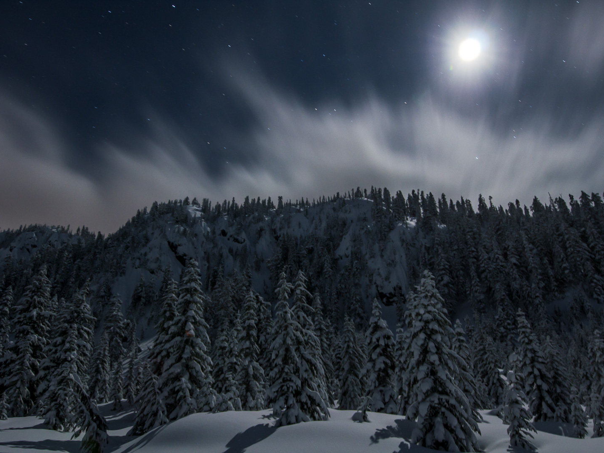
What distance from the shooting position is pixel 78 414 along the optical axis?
14.4 m

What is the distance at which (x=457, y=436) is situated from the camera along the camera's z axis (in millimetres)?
14879

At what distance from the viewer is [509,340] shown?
75.3 m

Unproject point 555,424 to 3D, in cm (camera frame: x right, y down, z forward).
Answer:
(2221, 1754, 2820)

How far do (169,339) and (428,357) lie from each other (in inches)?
744

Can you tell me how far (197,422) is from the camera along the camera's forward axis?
1522 centimetres

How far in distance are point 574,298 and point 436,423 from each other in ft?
303

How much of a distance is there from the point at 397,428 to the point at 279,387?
265 inches

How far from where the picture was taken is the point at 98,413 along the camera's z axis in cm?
1342

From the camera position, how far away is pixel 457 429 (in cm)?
1482

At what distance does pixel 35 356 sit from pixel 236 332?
62.8 ft

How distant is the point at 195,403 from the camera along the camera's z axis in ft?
72.1

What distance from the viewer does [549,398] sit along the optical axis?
2957 cm

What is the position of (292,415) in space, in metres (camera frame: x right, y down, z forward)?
(-0.50, 10.06, 16.44)

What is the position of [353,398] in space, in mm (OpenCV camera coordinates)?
(5326, 18214, 32941)

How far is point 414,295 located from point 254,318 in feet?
62.1

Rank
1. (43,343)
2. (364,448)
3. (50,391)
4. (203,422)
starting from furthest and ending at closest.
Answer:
(43,343), (50,391), (203,422), (364,448)

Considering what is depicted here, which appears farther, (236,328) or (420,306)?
(236,328)

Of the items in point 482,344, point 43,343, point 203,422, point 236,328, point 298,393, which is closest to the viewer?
point 203,422

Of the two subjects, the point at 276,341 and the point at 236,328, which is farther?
the point at 236,328

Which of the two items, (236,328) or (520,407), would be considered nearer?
(520,407)

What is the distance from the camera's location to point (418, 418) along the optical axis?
15.3 m

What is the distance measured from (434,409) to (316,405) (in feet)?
22.0
